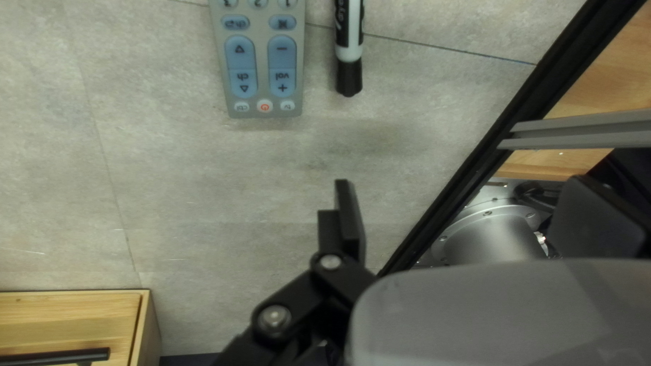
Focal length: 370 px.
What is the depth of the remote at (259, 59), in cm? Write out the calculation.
Physical size ~ 4.6 cm
Opposite edges: (219, 59), (303, 59)
Size in the image = 303 - 219 = 84 px
Depth = focal length * physical size / size in the image = 370 * 4.6 / 84 = 20.3 cm
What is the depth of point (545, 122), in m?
0.253
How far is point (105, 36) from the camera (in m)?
0.203
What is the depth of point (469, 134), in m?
0.300
